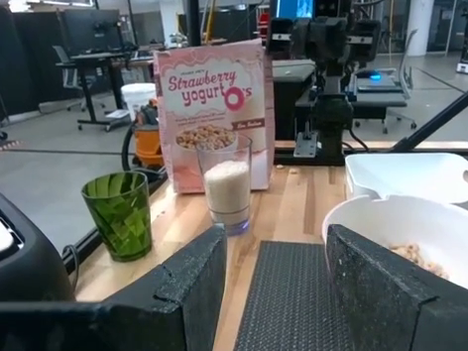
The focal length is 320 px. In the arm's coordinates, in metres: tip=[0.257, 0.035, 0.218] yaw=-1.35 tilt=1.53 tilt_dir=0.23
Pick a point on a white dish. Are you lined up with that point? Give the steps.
White dish: pixel (462, 243)
Spot straight below the gripper: below the picture
Gap right in the picture: about 0.224 m
Gap up in the picture: about 0.217 m
Picture right, in the arm's axes = (cos(yaw), sin(yaw)) = (cos(-1.35), sin(-1.35)) = (0.219, -0.976)
Picture up, in the arm's axes = (-sin(yaw), cos(yaw)) = (0.976, 0.219)
Move = gap right * picture right + gap up * picture up = 0.224 * (0.219, -0.976) + 0.217 * (0.976, 0.219) = (0.261, -0.171) m
New position = tip + move = (0.257, 0.035) + (0.261, -0.171) = (0.518, -0.136) m
Distance to move = sqrt(0.261^2 + (-0.171)^2) = 0.312 m
Lined up (within 0.02 m)? 0.312 >= 0.02, so no
